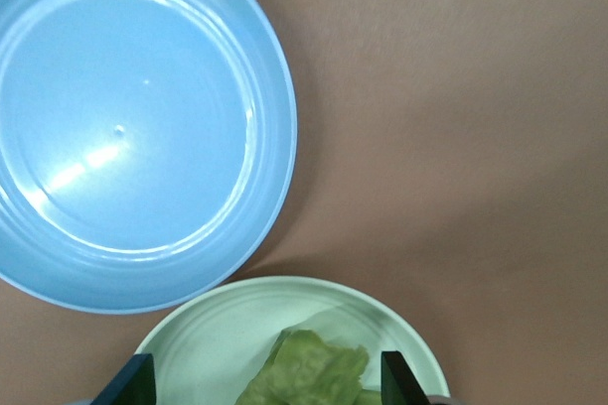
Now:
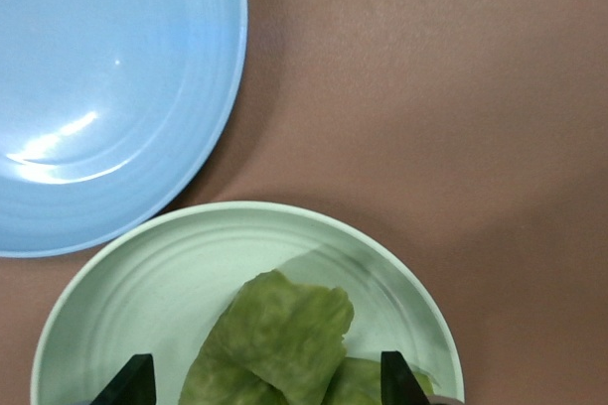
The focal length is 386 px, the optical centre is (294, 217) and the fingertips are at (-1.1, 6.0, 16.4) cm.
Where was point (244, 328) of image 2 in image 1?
[287, 374]
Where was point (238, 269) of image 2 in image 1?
[277, 319]
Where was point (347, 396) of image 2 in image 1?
out of view
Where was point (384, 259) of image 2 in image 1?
[394, 320]
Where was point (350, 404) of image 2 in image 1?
out of view
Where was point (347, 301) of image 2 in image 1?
[365, 353]
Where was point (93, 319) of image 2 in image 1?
[160, 356]
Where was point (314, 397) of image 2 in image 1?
out of view
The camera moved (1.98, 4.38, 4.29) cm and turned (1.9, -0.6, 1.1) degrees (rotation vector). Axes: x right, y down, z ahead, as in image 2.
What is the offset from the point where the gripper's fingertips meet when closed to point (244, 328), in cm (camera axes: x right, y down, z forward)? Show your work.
In image 1: (287, 374)
Lens distortion: small
Without the rotation = (287, 374) rotated by (-1.9, 0.6, -1.1) degrees = (294, 389)
Shift in y = 389 - 328 = 61 px
Pixels from centre = 389 - 217 = 172 px
Depth = (focal length · move down - pixels from centre · move ahead) / shift = (386 · 4.38 - 172 · 4.29) / 61 = (1690.68 - 737.88) / 61 = 952.8 / 61 = 15.6 cm
Right of the camera = (x - centre x) · depth / focal length = (244 - 294) · 15.6 / 386 = -2.0 cm
Down from the camera = (y - centre y) · depth / focal length = (328 - 217) · 15.6 / 386 = 4.5 cm
From the fingertips = (right, down, depth) - fingertips = (-2.0, 4.5, 15.6) - (-1.1, 6.0, 16.4) = (-0.9, -1.5, -0.8) cm
Would the fingertips close on that exact spot? maybe
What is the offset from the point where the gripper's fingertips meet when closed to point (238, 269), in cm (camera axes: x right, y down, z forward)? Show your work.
In image 1: (277, 319)
Lens distortion: small
Without the rotation = (277, 319) rotated by (-1.9, 0.6, -1.1) degrees = (283, 333)
Shift in y = 333 - 269 = 64 px
Pixels from centre = 333 - 217 = 116 px
Depth = (focal length · move down - pixels from centre · move ahead) / shift = (386 · 4.38 - 116 · 4.29) / 64 = (1690.68 - 497.64) / 64 = 1193.04 / 64 = 18.6 cm
Right of the camera = (x - centre x) · depth / focal length = (238 - 294) · 18.6 / 386 = -2.7 cm
Down from the camera = (y - centre y) · depth / focal length = (269 - 217) · 18.6 / 386 = 2.5 cm
From the fingertips = (right, down, depth) - fingertips = (-2.7, 2.5, 18.6) - (-1.1, 6.0, 16.4) = (-1.6, -3.5, 2.2) cm
Would the fingertips close on that exact spot? no
